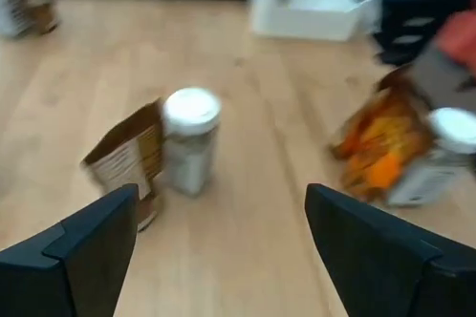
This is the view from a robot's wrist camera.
(1) Considering only the image's vertical axis, to reach the white-lidded jar at pixel (192, 106), which way does the brown sachet at pixel (124, 160) need to move? Return JSON.
Solution: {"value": "up"}
(2) gripper stays still: does the white-lidded jar at pixel (192, 106) need to go right to line up with it? Return JSON.
Solution: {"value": true}
(3) which way do i move the gripper sideways to line up with the brown sachet at pixel (124, 160)? Return JSON.
Solution: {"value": "left"}
